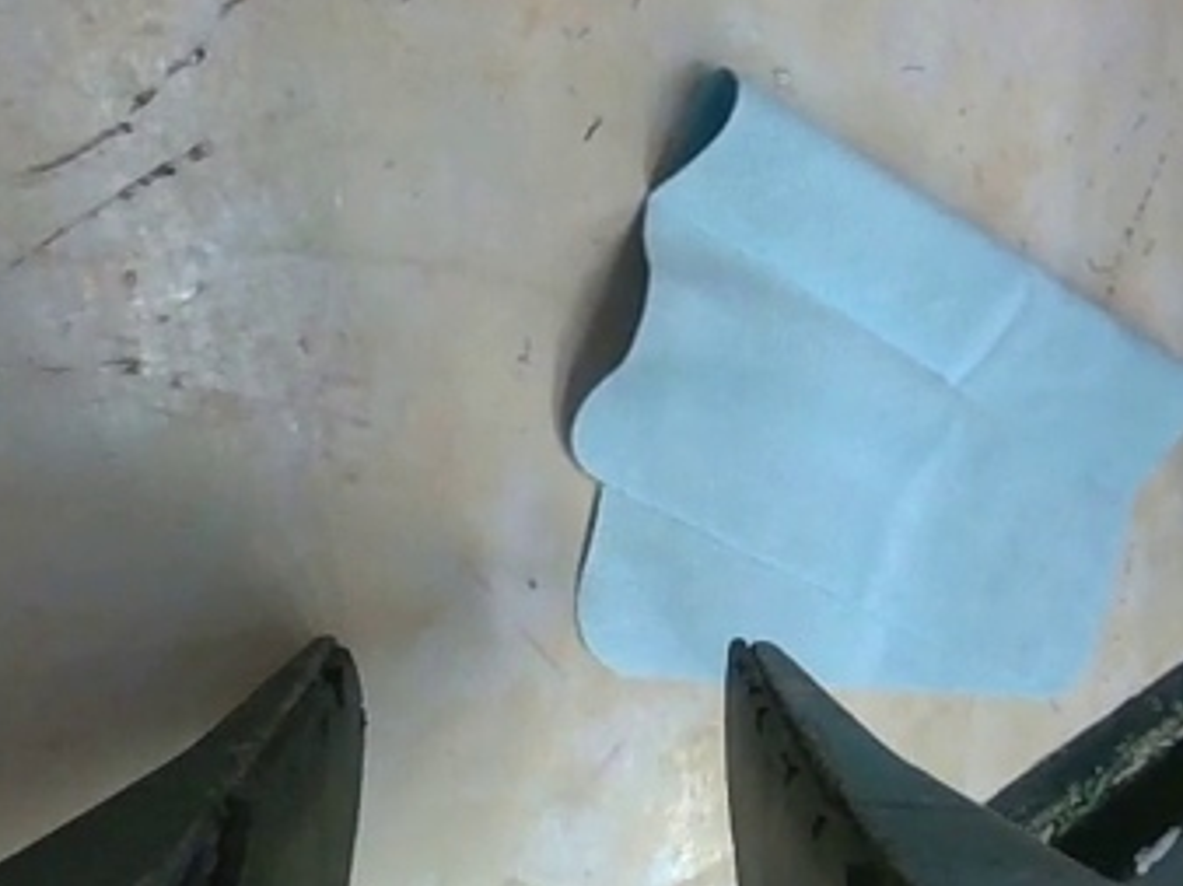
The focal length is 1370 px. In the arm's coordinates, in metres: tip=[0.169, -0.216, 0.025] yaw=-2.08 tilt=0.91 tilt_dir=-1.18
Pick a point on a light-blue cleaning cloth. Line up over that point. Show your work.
Light-blue cleaning cloth: pixel (873, 446)
Going straight down, the gripper lands at: (454, 641)
Offset right in the image: about 0.076 m
Offset up in the image: about 0.016 m
Image right, in the arm's axes = (cos(yaw), sin(yaw)) = (cos(-2.08), sin(-2.08)) = (-0.487, -0.873)
Image up, in the arm's axes = (-sin(yaw), cos(yaw)) = (0.873, -0.487)
Move = offset right * image right + offset up * image up = 0.076 * (-0.487, -0.873) + 0.016 * (0.873, -0.487) = (-0.023, -0.074) m
New position = tip + move = (0.169, -0.216) + (-0.023, -0.074) = (0.146, -0.290) m
Length of the move = sqrt((-0.023)^2 + (-0.074)^2) = 0.077 m
Lined up already (within 0.02 m)? 0.077 >= 0.02, so no
